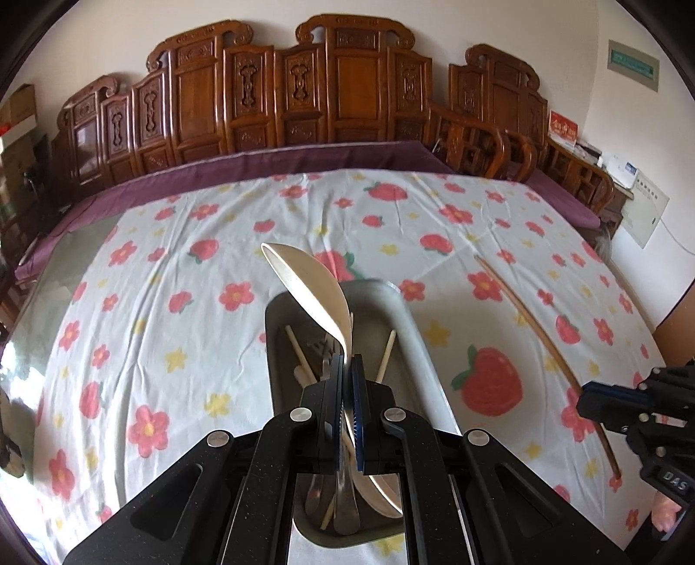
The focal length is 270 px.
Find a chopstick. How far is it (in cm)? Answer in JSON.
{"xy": [493, 275], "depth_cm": 34.2}
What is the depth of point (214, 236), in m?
0.38
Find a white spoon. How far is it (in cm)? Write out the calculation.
Location: (312, 285)
Endpoints: (303, 307), (337, 282)
Size in pixels = sqrt((337 - 303)^2 + (307 - 282)^2) = 42 px
True size: about 2.1 cm
Depth = focal length * true size / size in pixels = 270 * 2.1 / 42 = 13.5 cm
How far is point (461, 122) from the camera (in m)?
0.76
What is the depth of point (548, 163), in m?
1.10
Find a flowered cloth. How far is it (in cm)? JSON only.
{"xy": [157, 360], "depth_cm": 23.5}
